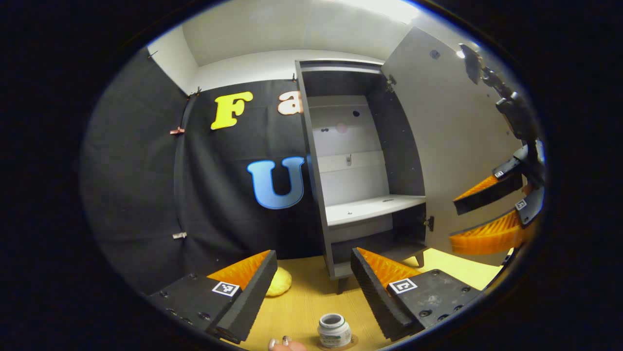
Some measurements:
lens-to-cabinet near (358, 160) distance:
0.693 m
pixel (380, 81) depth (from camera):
0.512 m
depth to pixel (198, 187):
0.752 m
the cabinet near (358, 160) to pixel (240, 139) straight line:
0.670 m
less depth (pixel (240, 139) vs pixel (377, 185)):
pixel (377, 185)
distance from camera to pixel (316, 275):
0.579 m
